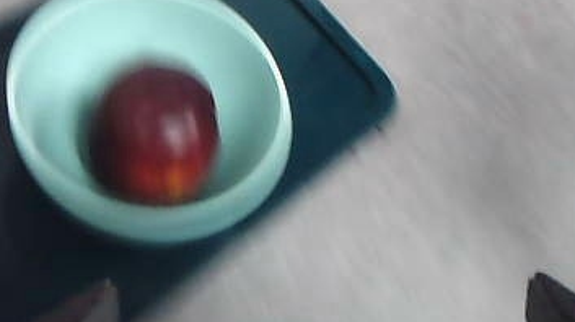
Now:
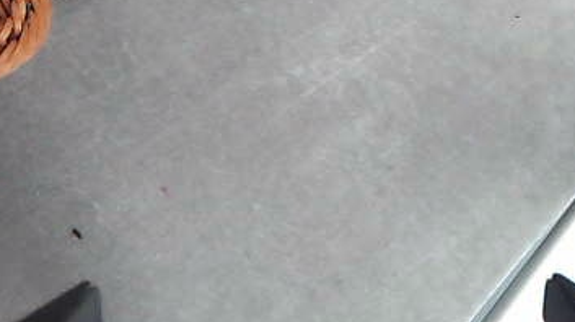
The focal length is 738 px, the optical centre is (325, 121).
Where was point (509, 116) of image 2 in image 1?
out of view
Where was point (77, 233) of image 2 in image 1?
out of view
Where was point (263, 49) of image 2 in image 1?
out of view
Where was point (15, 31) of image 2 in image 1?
out of view
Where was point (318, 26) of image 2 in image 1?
out of view
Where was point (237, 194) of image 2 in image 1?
out of view
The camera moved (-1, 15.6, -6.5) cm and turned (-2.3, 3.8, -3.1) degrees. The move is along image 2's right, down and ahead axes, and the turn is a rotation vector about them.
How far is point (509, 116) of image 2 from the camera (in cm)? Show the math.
Same point in image 1: out of view, so can't triangulate
Depth by eye: about 45.7 cm
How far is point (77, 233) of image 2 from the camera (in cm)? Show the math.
Same point in image 1: out of view, so can't triangulate
Depth by eye: about 31.7 cm
